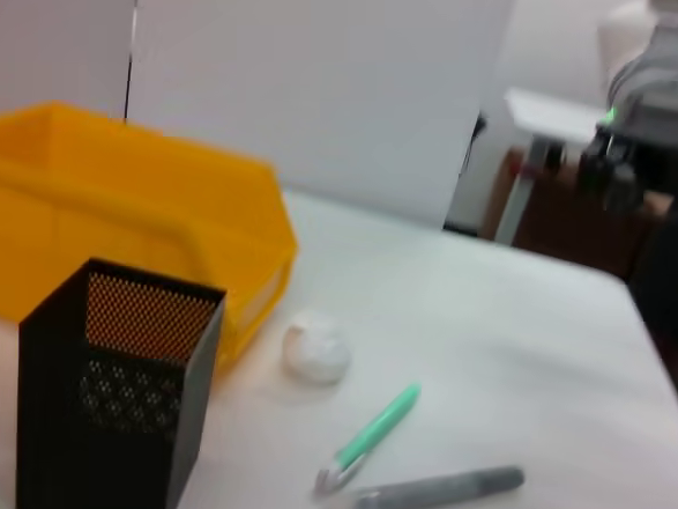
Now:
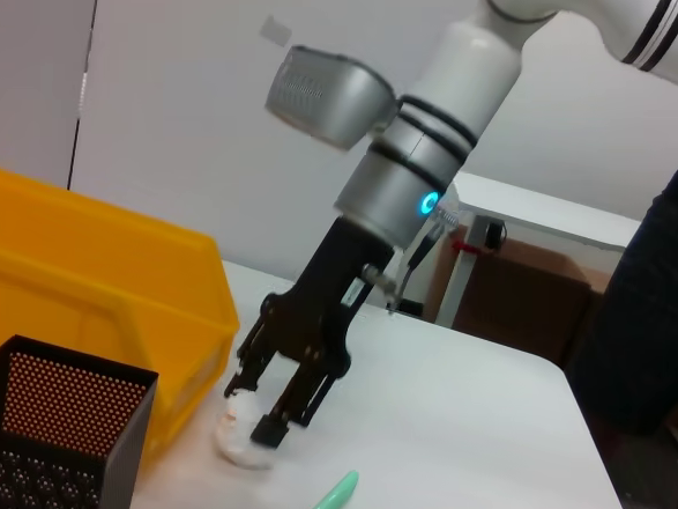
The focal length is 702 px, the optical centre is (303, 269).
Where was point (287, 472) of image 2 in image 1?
[350, 385]
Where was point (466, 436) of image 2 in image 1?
[526, 350]
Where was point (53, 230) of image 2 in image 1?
[116, 160]
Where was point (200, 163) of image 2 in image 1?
[251, 89]
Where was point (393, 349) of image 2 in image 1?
[451, 269]
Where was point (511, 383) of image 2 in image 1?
[572, 299]
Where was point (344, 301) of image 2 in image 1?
moved
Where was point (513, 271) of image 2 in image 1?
[574, 190]
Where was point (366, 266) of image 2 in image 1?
moved
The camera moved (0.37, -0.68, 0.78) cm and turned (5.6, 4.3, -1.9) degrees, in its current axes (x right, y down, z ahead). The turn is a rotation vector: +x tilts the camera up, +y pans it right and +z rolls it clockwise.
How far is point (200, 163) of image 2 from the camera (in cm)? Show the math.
In image 1: (251, 89)
Lens distortion: small
Without the rotation = (251, 89) rotated by (-5.6, -4.3, 1.9) degrees = (204, 157)
Parallax in y = 157 - 163 = -6 px, too small to triangulate
Depth by eye: about 81.5 cm
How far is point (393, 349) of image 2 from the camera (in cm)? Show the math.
In image 1: (451, 269)
Lens distortion: small
Without the rotation = (451, 269) rotated by (-5.6, -4.3, 1.9) degrees = (396, 341)
Parallax in y = 341 - 349 = -8 px, too small to triangulate
Depth by eye: about 69.9 cm
